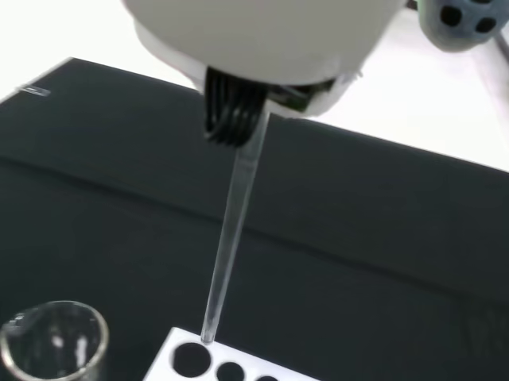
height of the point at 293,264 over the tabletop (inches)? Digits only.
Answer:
0.0
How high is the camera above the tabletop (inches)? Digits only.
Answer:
15.9
